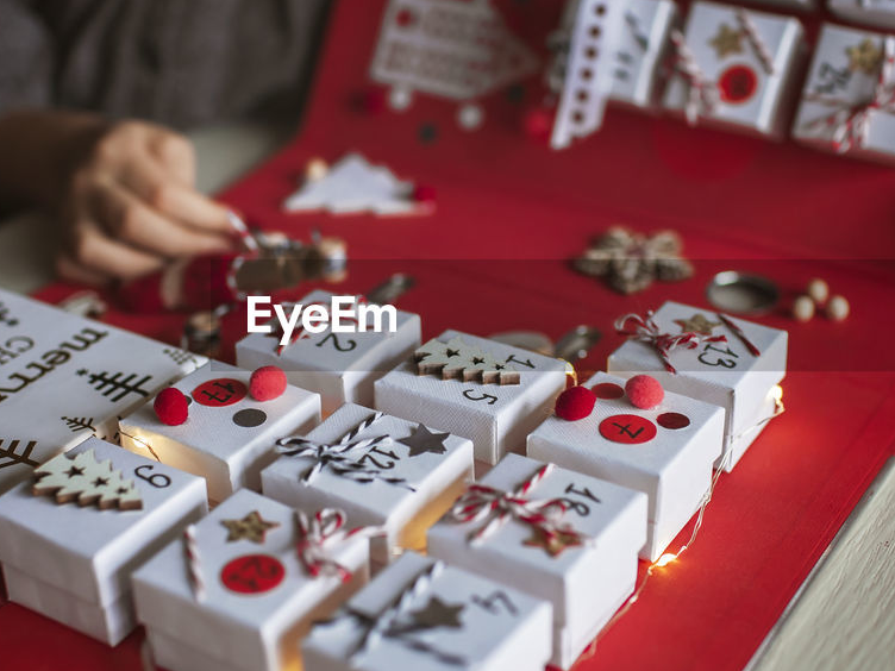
Does the small white box with number @ 640,452 lie beyond 1 m of the camera? Reply YES or NO.

NO

Can you tell if the point at 770,653 is more than 0.32 m away from the camera? Reply YES or NO.

YES

Under 0.3 m from the camera, the red and white baker's twine @ 513,508? Reply YES or NO.

NO

How far apart, point to point, are the small white box with number @ 640,452 and the red and white baker's twine @ 513,508? Tell me briefly.

~0.050 m

